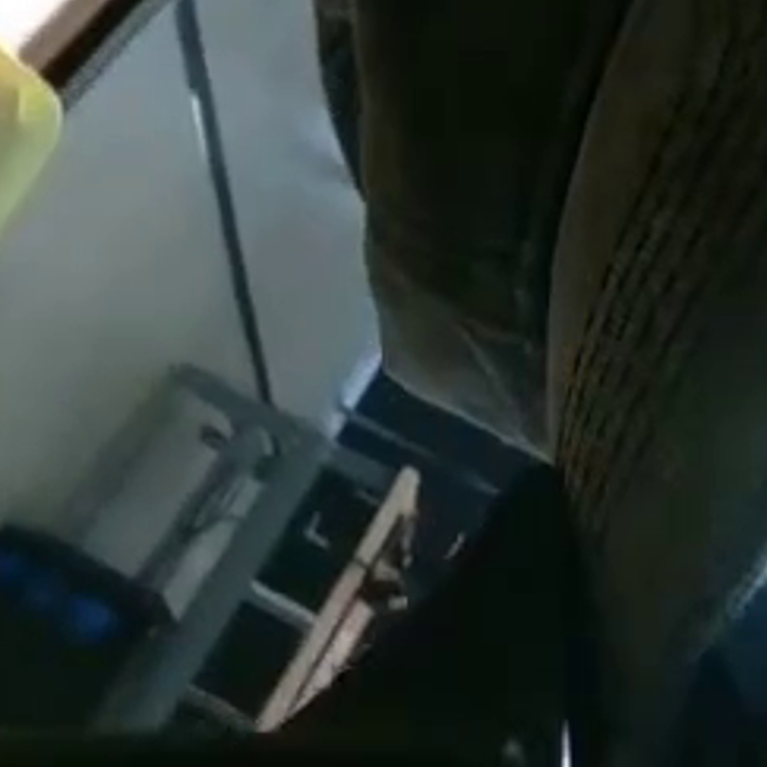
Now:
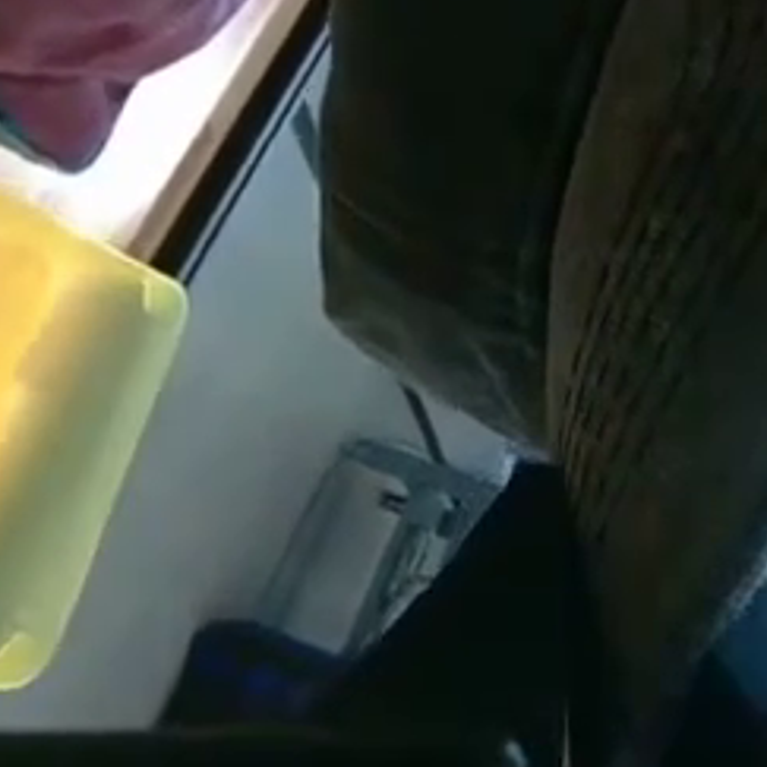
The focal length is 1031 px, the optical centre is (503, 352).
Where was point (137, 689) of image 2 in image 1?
out of view
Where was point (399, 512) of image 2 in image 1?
[218, 449]
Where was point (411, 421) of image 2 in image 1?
[247, 361]
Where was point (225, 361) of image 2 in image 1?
[66, 259]
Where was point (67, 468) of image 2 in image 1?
out of view
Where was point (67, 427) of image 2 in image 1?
out of view
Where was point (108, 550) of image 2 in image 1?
out of view
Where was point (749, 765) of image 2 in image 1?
on the gripper
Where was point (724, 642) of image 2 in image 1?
on the gripper
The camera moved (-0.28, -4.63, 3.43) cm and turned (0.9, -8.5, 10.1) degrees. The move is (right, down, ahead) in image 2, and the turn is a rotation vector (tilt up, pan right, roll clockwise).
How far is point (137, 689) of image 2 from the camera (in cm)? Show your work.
Same point in image 1: out of view, so can't triangulate
Depth ≈ 247.0 cm
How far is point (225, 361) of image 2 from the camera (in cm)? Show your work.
Same point in image 1: (66, 259)
Lens distortion: small
Without the rotation = (66, 259) rotated by (-0.9, 8.5, -10.1) degrees = (229, 341)
Parallax in y = 341 - 361 = -20 px
Pixels from centre = 341 - 352 = -11 px
Depth = (focal length * move down - pixels from centre * move ahead) / parallax = (1031 * (-4.63) - (-11) * 3.43) / (-20) = (-4773.53 - (-37.73)) / (-20) = -4735.8 / (-20) = 236.8 cm
